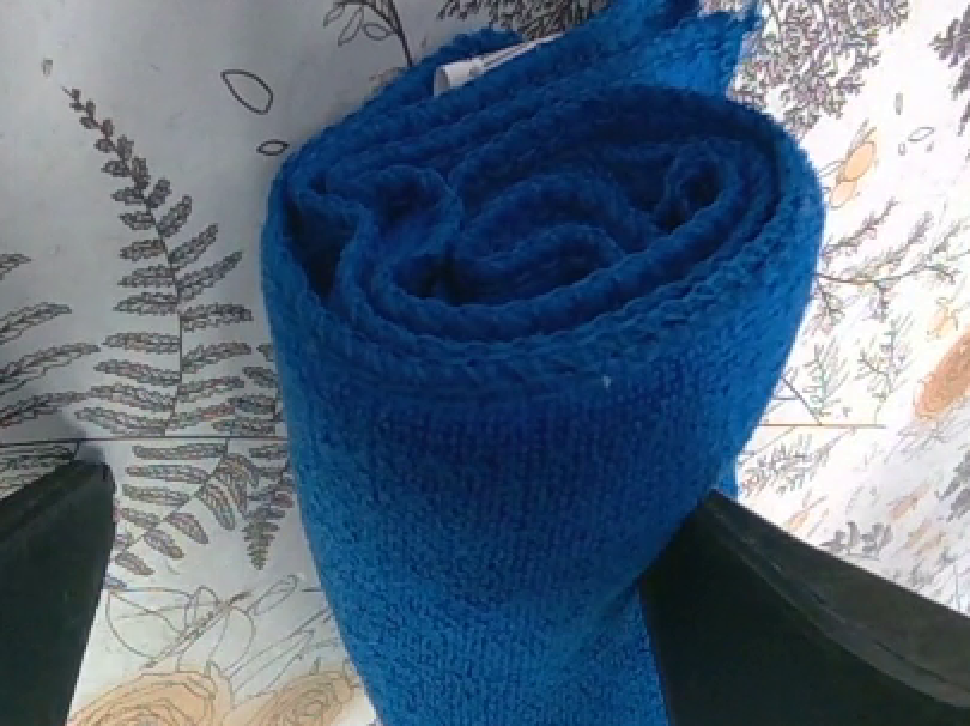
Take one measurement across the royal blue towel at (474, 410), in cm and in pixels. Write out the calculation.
True size: about 5.5 cm
Opposite edges: (282, 376), (734, 458)
Size in the image = sqrt((734 - 282)^2 + (458 - 376)^2) = 459 px
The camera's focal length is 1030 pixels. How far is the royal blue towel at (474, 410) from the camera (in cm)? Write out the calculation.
Depth = focal length * true size / size in the image = 1030 * 5.5 / 459 = 12.3 cm
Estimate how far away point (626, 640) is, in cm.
14.2
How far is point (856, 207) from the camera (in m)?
0.236
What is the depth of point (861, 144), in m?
0.221
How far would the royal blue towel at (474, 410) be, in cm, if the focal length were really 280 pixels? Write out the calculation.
Depth = focal length * true size / size in the image = 280 * 5.5 / 459 = 3.4 cm
